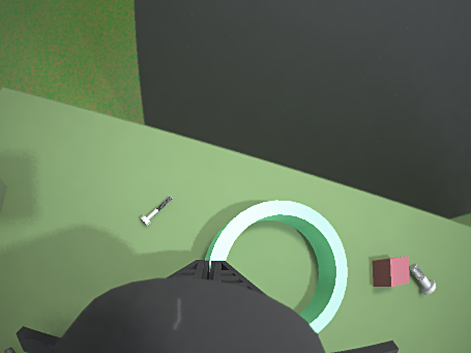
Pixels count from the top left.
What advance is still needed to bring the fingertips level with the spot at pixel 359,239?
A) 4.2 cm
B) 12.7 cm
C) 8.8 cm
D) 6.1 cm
D
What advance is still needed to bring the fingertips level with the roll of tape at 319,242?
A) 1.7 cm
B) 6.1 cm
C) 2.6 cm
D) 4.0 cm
D
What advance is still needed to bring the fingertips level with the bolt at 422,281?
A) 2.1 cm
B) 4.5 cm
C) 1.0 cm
B
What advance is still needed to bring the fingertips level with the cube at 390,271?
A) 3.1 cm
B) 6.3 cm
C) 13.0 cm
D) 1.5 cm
A
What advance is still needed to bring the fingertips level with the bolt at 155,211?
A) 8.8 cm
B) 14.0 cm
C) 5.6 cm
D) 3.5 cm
D
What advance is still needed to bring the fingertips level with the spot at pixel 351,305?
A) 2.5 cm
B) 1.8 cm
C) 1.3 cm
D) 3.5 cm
D
